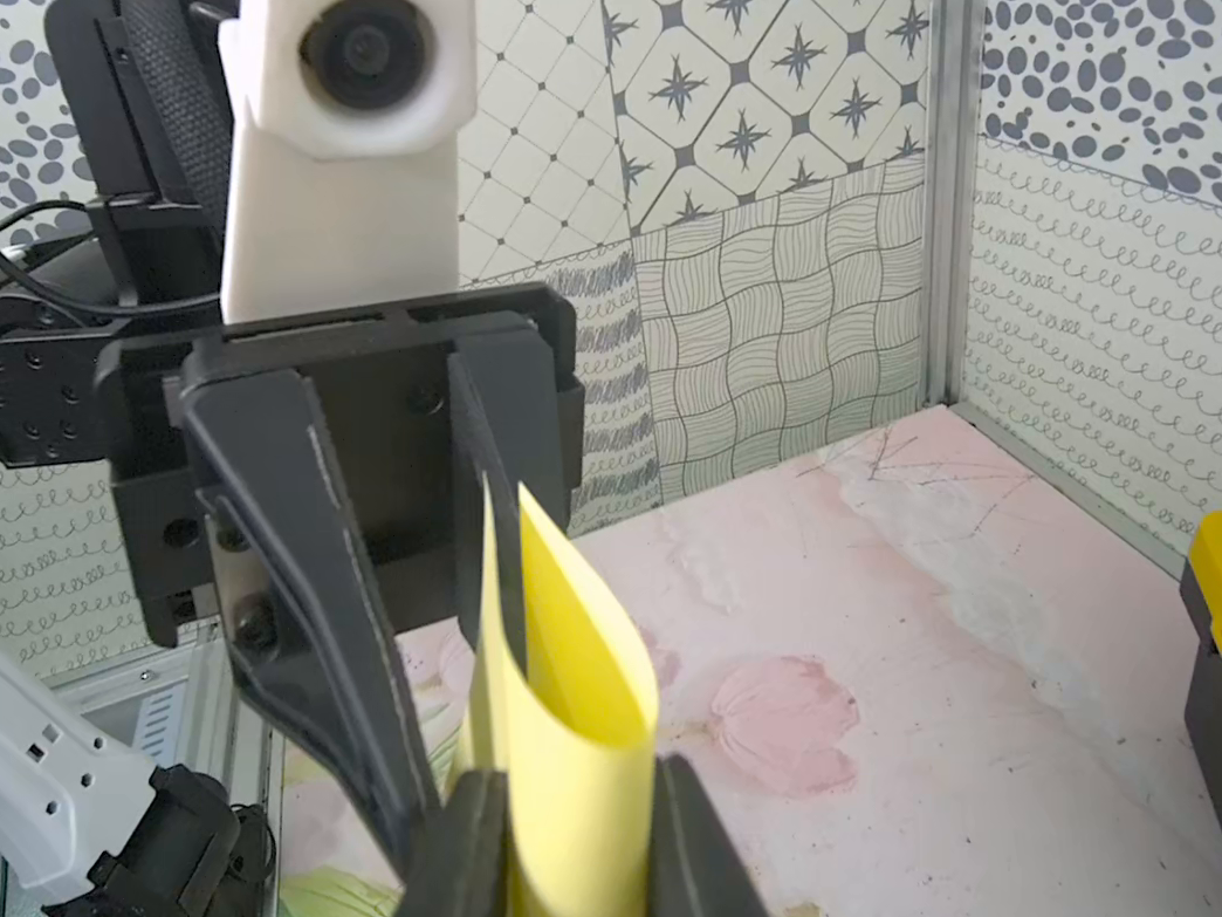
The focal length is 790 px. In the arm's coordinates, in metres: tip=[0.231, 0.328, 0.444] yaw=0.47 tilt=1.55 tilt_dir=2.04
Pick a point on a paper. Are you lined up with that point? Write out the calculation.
Paper: at (533, 738)
Spot straight below the gripper: (570, 802)
Error right in the image ≈ -0.001 m
Error up in the image ≈ -0.010 m (measured parallel to the ground, though from here the point appears above the landing spot)
Image right, in the arm's axes = (cos(yaw), sin(yaw)) = (cos(0.47), sin(0.47)) = (0.892, 0.453)
Image up, in the arm's axes = (-sin(yaw), cos(yaw)) = (-0.453, 0.892)
Move = error right × image right + error up × image up = -0.001 × (0.892, 0.453) + (-0.010) × (-0.453, 0.892) = (0.004, -0.009) m
New position = tip + move = (0.231, 0.328) + (0.004, -0.009) = (0.235, 0.319) m
Length of the move = √(0.004² + (-0.009)²) = 0.010 m
Lined up (within 0.02 m)? 0.010 < 0.02, so yes
